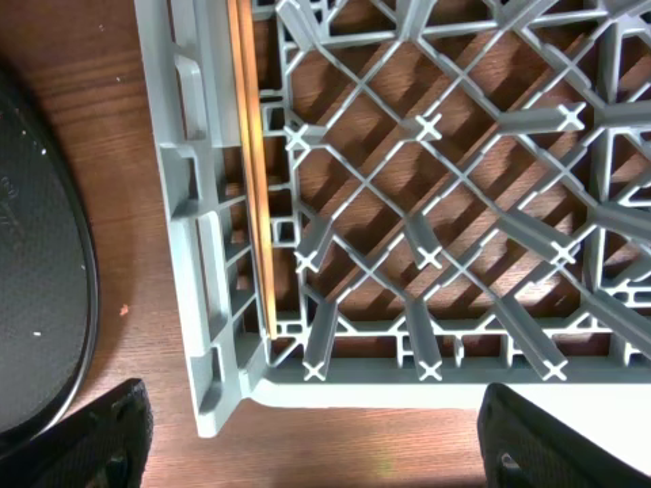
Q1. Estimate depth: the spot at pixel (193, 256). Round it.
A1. The spot at pixel (193, 256) sits 20 cm from the camera.

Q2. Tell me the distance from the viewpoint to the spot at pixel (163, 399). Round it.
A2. The distance from the camera to the spot at pixel (163, 399) is 33 cm.

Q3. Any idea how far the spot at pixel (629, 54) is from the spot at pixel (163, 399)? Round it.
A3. The 3D distance between the spot at pixel (629, 54) and the spot at pixel (163, 399) comes to 37 cm.

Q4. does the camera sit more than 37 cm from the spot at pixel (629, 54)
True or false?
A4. False

